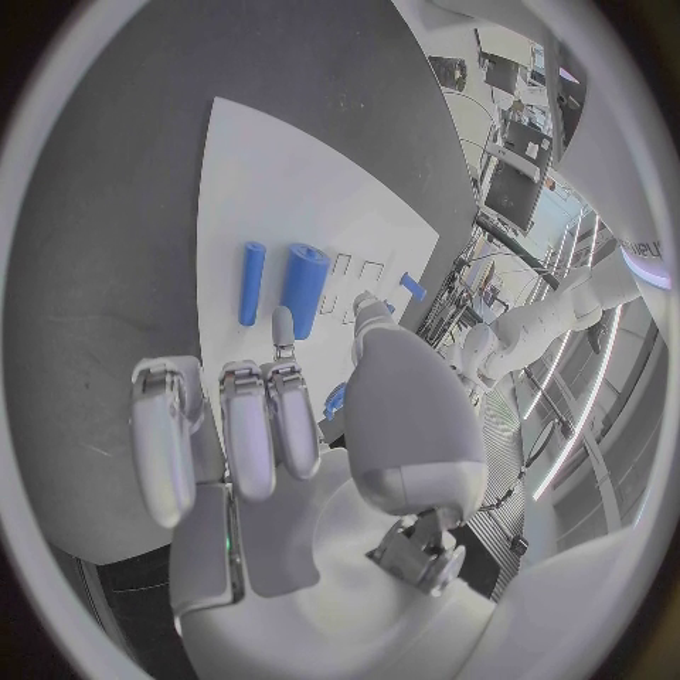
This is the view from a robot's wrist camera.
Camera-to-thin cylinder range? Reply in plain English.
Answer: Estimated at 0.121 m.
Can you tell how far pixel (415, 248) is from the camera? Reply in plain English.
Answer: The depth is 0.284 m.
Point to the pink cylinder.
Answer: I can't find the pink cylinder in this picture.
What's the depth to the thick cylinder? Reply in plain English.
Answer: The thick cylinder sits about 0.137 m away.
